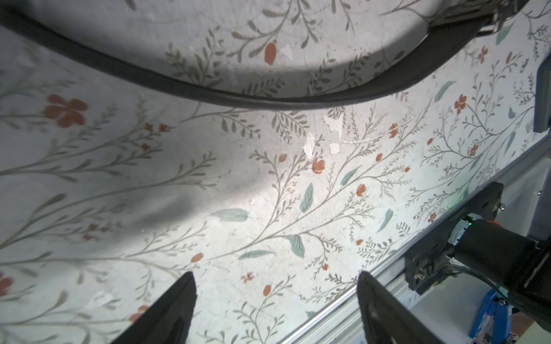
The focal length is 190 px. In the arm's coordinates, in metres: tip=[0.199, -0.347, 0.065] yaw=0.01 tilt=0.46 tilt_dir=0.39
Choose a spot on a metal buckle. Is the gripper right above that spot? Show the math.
Metal buckle: at (498, 10)
Going straight down, the gripper lands at: (245, 225)
Error right in the picture ≈ 0.162 m
Error up in the picture ≈ 0.132 m
Picture right, in the arm's axes = (cos(yaw), sin(yaw)) = (cos(0.01), sin(0.01)) = (1.000, 0.010)
Picture up, in the arm's axes = (-sin(yaw), cos(yaw)) = (-0.010, 1.000)
Move = error right × picture right + error up × picture up = 0.162 × (1.000, 0.010) + 0.132 × (-0.010, 1.000) = (0.161, 0.134) m
New position = tip + move = (0.199, -0.347) + (0.161, 0.134) = (0.360, -0.213) m
Length of the move = √(0.161² + 0.134²) = 0.209 m
Lined up (within 0.02 m)? 0.209 ≥ 0.02, so no
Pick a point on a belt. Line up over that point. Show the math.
Belt: at (475, 18)
Going straight down, the gripper lands at: (245, 225)
Error right in the picture ≈ 0.154 m
Error up in the picture ≈ 0.129 m
Picture right, in the arm's axes = (cos(yaw), sin(yaw)) = (cos(0.01), sin(0.01)) = (1.000, 0.010)
Picture up, in the arm's axes = (-sin(yaw), cos(yaw)) = (-0.010, 1.000)
Move = error right × picture right + error up × picture up = 0.154 × (1.000, 0.010) + 0.129 × (-0.010, 1.000) = (0.153, 0.131) m
New position = tip + move = (0.199, -0.347) + (0.153, 0.131) = (0.352, -0.216) m
Length of the move = √(0.153² + 0.131²) = 0.201 m
Lined up before moving (within 0.02 m)? 0.201 ≥ 0.02, so no
